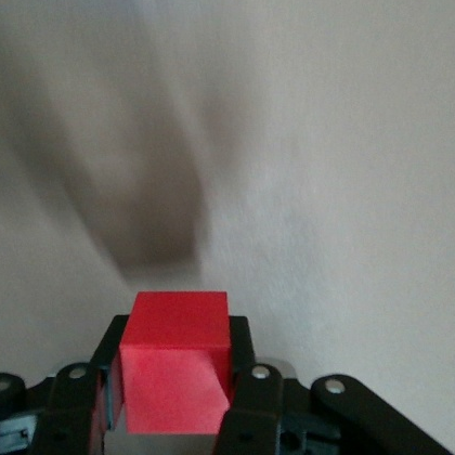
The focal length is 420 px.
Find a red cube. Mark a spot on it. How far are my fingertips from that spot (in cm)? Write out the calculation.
Where the fingertips would meet: at (180, 358), depth ≈ 16.4 cm
Red cube: at (176, 340), depth ≈ 12.8 cm
Ahead = object depth - fingertip depth = 12.8 - 16.4 = -3.6 cm
Right of the fingertips ≈ 0.1 cm
Down from the fingertips ≈ -1.9 cm
Straight-line distance = √(ahead² + right² + down²) = √((-3.6)² + 0.1² + (-1.9)²) = 4.1 cm
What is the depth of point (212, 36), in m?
0.148
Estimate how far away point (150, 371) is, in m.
0.127
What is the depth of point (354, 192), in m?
0.171
